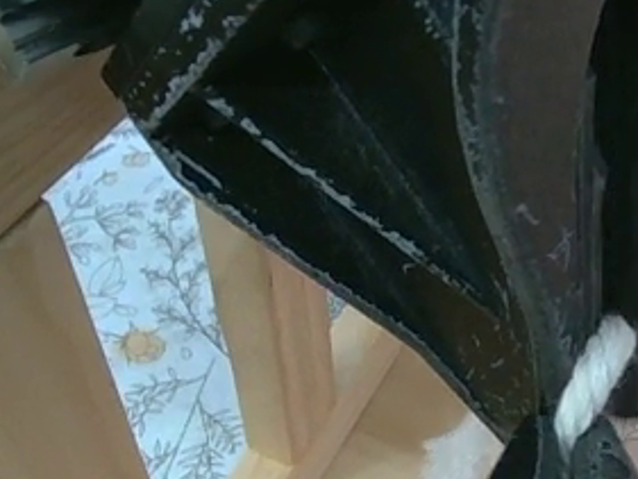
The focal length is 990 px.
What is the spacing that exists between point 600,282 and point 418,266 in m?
0.026

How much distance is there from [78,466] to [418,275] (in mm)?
78

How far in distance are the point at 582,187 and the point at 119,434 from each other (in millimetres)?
111

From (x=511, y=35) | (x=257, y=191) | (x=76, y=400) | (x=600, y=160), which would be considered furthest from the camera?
(x=76, y=400)

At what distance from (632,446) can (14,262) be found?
0.661ft

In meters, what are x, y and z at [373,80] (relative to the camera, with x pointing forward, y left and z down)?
(0.125, -0.007, -0.019)

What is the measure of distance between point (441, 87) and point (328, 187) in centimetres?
2.6

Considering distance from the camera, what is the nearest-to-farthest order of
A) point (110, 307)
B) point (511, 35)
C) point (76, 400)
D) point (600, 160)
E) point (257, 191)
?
1. point (511, 35)
2. point (600, 160)
3. point (257, 191)
4. point (76, 400)
5. point (110, 307)

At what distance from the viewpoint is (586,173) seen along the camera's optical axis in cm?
11.4

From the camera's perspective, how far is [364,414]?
0.328 metres

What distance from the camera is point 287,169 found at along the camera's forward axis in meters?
0.140

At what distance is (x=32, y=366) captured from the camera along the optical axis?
16.2 centimetres

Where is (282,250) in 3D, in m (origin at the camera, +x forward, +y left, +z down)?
(0.147, 0.004, 0.002)

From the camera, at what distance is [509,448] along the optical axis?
0.122 m

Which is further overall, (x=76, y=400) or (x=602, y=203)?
(x=76, y=400)

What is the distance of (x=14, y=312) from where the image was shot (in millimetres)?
154

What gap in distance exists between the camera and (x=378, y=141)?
13.0 cm

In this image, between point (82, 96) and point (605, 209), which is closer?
point (605, 209)

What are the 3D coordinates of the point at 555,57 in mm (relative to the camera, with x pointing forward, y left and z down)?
(91, -22, -17)

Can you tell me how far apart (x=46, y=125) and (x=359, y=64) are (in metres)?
0.047

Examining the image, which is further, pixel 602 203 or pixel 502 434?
pixel 502 434

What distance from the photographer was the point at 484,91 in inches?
3.47

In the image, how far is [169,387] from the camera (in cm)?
46.7
